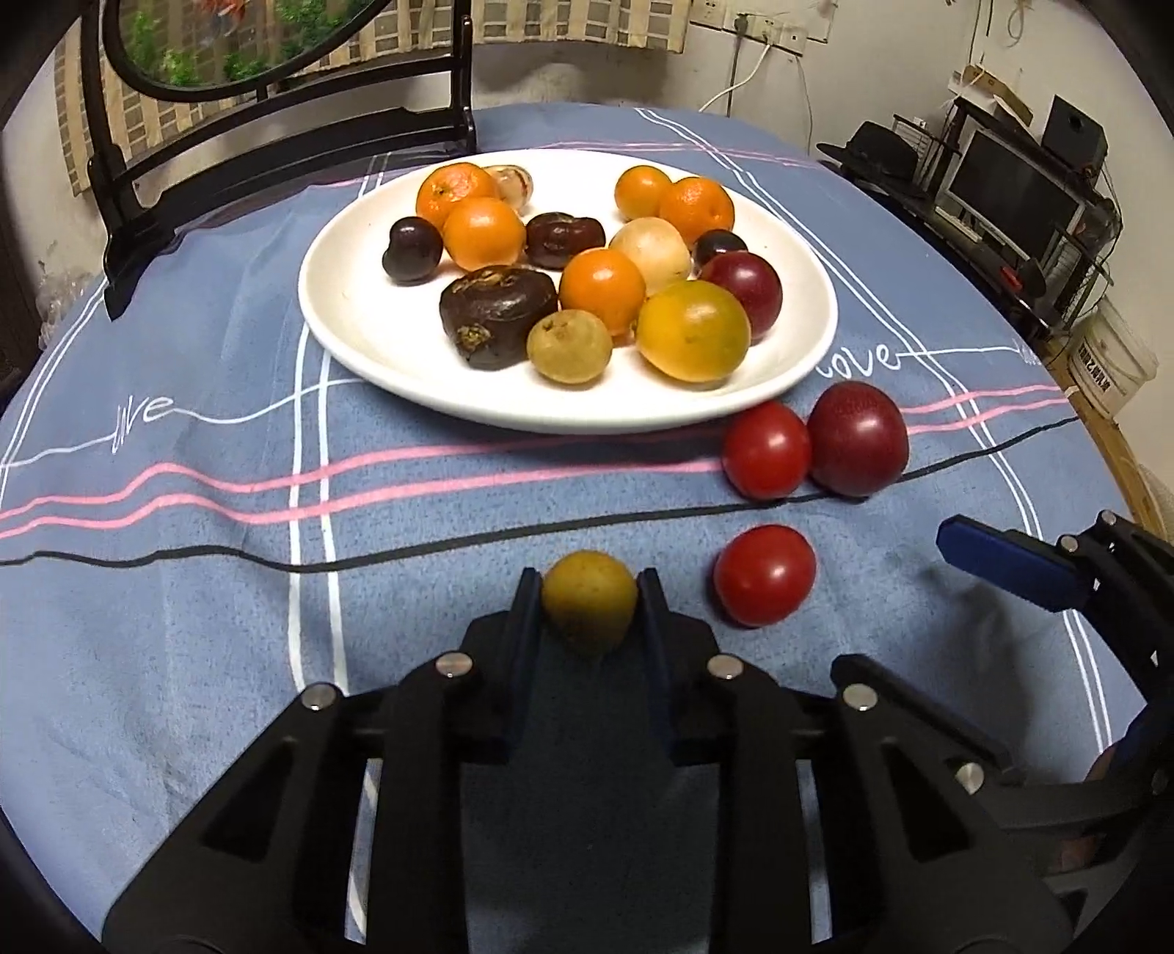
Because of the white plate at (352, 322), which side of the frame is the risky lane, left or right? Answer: left
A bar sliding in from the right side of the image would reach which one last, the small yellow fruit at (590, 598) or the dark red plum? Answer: the small yellow fruit
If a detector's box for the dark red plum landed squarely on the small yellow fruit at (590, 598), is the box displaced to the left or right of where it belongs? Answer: left
